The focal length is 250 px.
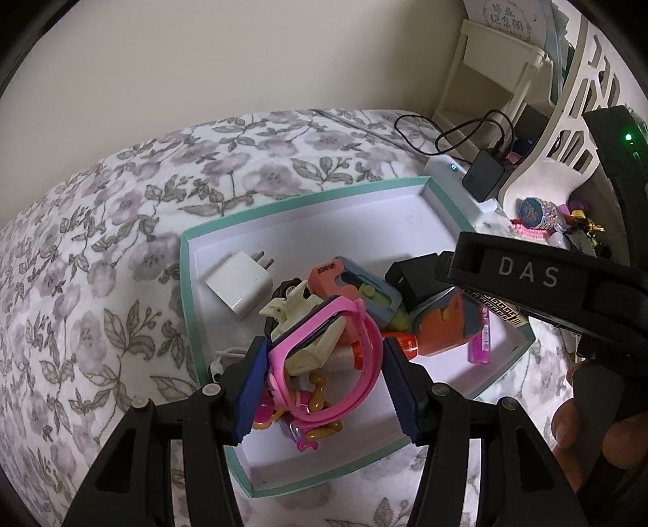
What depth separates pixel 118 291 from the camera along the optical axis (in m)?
0.205

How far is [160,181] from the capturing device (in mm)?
283

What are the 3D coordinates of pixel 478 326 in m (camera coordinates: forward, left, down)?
(0.141, -0.104, 0.032)

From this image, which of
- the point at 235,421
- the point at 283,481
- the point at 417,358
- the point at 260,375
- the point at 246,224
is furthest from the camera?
the point at 246,224

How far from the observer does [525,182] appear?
0.940 feet

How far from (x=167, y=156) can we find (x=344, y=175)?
0.288m

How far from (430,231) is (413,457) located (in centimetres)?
23.9

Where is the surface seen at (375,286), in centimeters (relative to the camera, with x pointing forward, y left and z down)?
(20.9, -4.5, 0.7)

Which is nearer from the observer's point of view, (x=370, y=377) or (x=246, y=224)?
(x=370, y=377)

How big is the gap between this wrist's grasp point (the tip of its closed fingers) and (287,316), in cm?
4.0

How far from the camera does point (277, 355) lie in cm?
11.0

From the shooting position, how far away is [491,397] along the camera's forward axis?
18.4 cm

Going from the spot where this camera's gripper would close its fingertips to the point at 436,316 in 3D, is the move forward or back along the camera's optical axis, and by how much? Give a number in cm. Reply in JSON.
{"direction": "forward", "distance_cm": 4.1}

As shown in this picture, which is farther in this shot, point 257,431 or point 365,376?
point 257,431

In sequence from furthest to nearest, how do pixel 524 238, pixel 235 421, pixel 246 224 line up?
pixel 524 238
pixel 246 224
pixel 235 421

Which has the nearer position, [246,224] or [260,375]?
[260,375]

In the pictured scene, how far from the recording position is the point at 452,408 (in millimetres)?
64

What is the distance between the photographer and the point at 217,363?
15.6 centimetres

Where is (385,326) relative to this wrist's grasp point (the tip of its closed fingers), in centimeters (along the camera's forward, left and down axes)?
(6.7, -5.2, 0.4)

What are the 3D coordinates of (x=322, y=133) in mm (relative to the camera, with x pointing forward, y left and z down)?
(353, 0, -233)

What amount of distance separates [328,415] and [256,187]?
0.260m

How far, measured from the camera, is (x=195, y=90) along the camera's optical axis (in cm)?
31.7

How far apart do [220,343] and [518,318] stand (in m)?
0.237

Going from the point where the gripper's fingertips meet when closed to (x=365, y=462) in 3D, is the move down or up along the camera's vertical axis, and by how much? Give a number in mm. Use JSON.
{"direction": "down", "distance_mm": 91}

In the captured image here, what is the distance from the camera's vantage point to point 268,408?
0.418 feet

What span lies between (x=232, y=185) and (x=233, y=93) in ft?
0.827

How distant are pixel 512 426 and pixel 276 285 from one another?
0.667 ft
